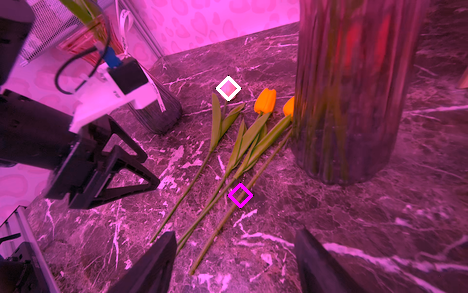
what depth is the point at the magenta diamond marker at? Around 22.9 centimetres
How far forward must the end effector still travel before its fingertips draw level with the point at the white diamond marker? Around 30.7 centimetres
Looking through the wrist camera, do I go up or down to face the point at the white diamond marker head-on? Up
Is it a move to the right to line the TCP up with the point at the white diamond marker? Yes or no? No
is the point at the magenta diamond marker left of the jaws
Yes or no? No
